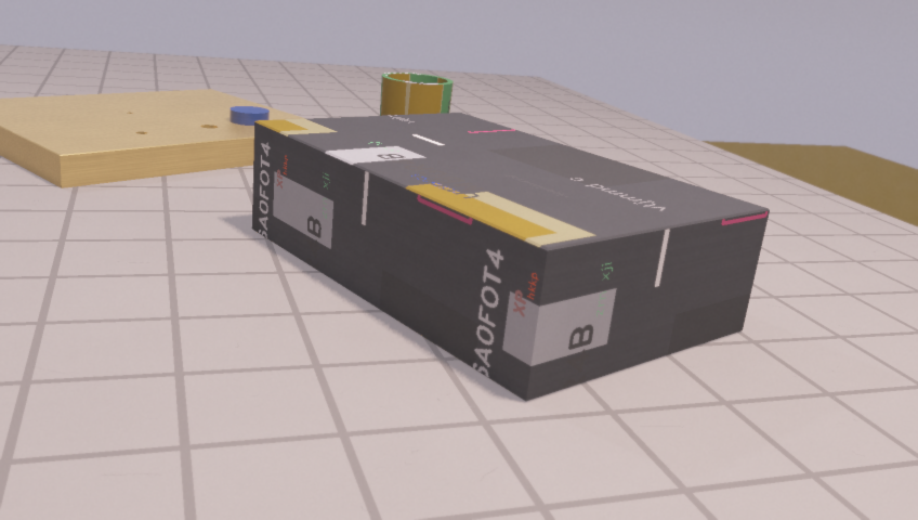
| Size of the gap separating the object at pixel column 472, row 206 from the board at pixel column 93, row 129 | 0.11 m |
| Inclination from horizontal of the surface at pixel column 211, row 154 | 90 deg |
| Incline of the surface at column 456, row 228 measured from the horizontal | 90 deg |
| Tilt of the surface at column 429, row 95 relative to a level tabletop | 89 deg |
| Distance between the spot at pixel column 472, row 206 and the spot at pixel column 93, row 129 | 0.34 m |
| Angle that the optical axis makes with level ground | 19 deg |
